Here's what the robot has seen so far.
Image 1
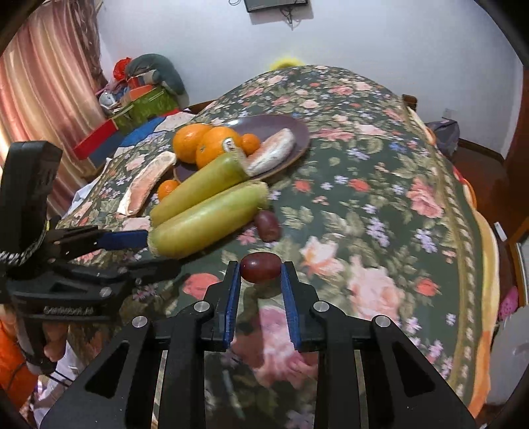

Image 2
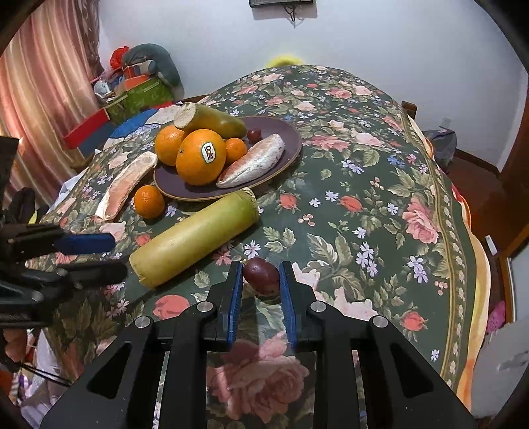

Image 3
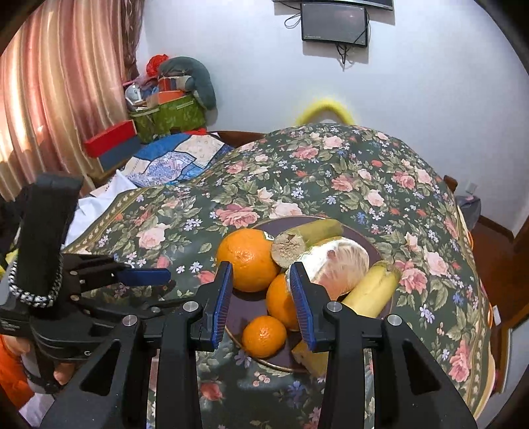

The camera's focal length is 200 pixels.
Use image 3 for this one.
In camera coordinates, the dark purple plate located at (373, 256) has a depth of 21.5 centimetres.
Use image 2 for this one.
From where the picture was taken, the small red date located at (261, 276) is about 11.7 centimetres away.
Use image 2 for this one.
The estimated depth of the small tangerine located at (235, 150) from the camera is 22.4 centimetres.
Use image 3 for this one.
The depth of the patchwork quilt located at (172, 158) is 83.0 centimetres.
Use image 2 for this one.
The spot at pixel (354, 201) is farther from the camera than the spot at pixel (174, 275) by 4.2 centimetres.
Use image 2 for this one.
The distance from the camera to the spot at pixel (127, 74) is 106.2 centimetres.
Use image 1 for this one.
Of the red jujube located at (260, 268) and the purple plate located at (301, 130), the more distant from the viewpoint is the purple plate.
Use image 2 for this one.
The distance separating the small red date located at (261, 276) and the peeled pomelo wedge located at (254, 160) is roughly 12.8 centimetres.
